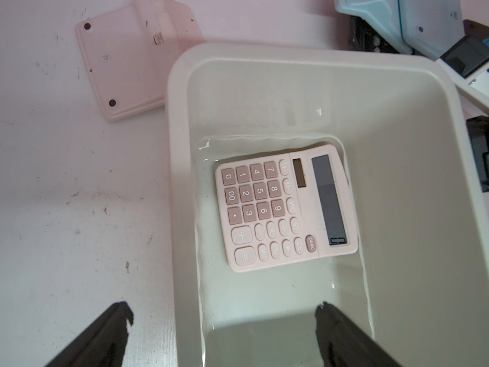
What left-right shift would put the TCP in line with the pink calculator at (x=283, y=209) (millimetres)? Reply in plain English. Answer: With respect to the gripper tips, the lateral displacement of the pink calculator at (x=283, y=209) is 71 mm right.
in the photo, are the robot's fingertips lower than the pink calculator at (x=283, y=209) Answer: Yes.
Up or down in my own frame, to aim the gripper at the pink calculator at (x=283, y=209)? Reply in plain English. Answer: To aim directly at the pink calculator at (x=283, y=209), the end effector must shift, in its own frame, down.
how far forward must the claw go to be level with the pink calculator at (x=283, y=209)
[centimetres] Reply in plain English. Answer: The approach-axis offset between the TCP and the pink calculator at (x=283, y=209) is 15.1 cm.
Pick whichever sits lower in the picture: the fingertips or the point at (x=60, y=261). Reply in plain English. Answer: In the picture, the fingertips appear lower than the point at (x=60, y=261).
